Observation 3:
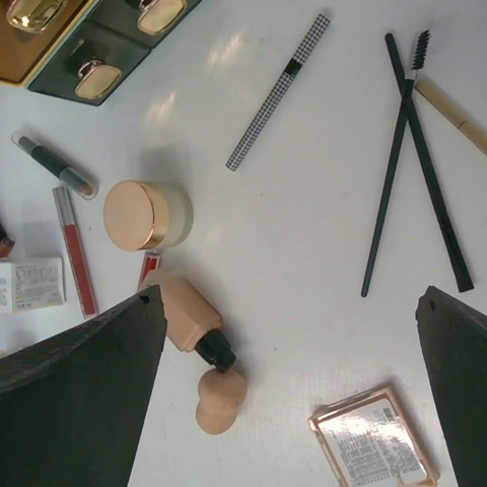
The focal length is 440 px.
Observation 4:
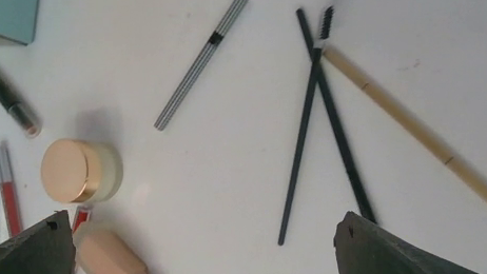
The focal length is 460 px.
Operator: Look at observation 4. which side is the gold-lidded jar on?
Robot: Left
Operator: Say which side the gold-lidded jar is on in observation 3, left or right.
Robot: Left
